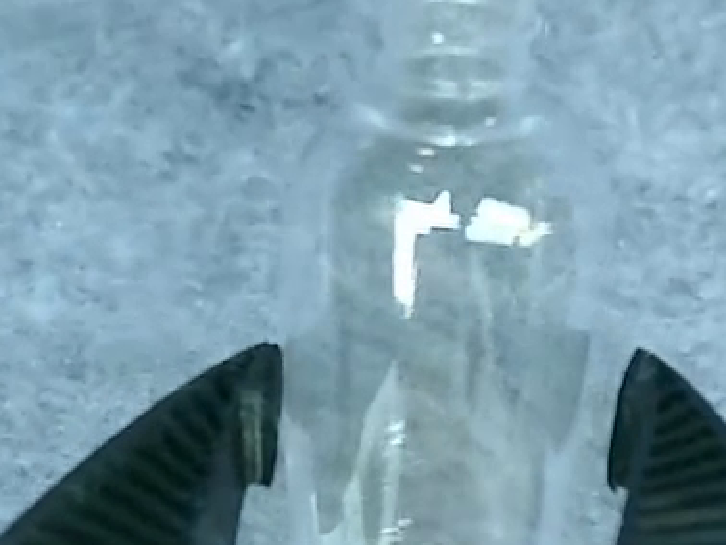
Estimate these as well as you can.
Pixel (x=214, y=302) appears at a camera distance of 142 mm.
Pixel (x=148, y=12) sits 119 mm from the camera.
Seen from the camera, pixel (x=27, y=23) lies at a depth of 121 mm.
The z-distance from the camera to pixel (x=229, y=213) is 134 mm.
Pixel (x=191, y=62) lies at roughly 123 mm from the camera.
